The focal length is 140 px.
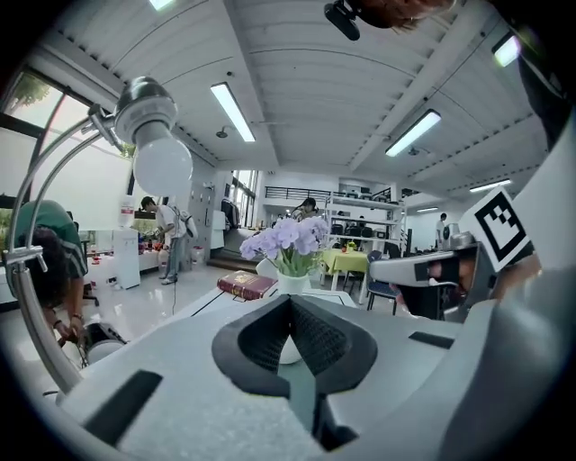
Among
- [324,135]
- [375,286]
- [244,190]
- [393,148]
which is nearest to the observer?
[375,286]

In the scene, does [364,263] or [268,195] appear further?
[268,195]

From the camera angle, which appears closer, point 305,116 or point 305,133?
point 305,116

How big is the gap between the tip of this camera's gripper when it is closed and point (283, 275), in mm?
140

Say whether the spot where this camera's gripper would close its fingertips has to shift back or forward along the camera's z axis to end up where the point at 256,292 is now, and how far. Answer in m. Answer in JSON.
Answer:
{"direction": "forward", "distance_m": 0.356}

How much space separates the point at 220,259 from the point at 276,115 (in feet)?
10.04

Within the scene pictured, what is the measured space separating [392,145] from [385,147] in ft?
1.92

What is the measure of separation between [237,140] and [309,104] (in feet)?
5.42

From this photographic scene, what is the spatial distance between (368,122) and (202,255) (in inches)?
151.13

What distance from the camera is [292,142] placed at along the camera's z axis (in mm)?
2478

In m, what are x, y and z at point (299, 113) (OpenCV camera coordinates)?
(0.159, -1.751, 1.686)

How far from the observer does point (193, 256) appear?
90.81 inches

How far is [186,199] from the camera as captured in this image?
7.040 feet

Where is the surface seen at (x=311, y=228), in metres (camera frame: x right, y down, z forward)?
(0.041, -0.002, 0.238)

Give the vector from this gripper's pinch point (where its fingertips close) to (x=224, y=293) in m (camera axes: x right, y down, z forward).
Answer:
(-0.266, 0.207, 0.377)

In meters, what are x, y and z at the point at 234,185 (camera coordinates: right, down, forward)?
(-1.794, -1.441, 4.199)

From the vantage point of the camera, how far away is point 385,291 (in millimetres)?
1287

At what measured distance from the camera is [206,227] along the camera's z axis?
2738 millimetres

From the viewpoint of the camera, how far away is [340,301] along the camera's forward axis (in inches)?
20.45

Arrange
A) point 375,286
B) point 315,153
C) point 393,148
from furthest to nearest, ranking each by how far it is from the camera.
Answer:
1. point 315,153
2. point 393,148
3. point 375,286

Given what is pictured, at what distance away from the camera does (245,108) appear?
5.114ft

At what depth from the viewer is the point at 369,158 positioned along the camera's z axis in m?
2.60

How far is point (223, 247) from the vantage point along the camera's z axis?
336.1 cm

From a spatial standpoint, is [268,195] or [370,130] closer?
[370,130]

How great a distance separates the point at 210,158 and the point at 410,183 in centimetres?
543.8

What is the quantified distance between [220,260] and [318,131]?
3299 mm

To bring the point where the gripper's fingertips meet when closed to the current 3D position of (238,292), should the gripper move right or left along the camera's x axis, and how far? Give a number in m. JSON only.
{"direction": "left", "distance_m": 0.207}
